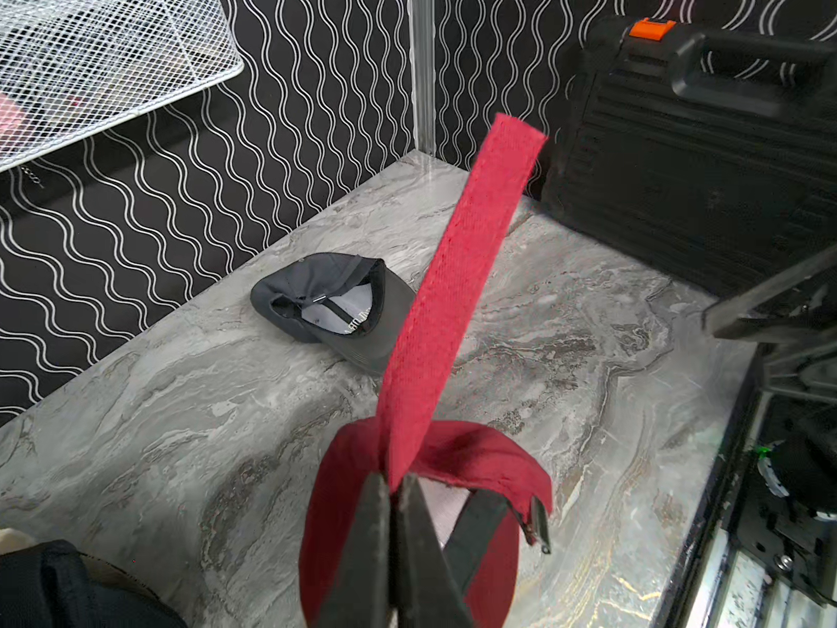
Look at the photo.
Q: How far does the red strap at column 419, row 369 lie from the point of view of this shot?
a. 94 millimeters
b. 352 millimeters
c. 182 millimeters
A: a.
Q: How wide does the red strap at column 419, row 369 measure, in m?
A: 0.017 meters
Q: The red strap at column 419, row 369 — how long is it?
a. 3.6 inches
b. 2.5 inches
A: a.
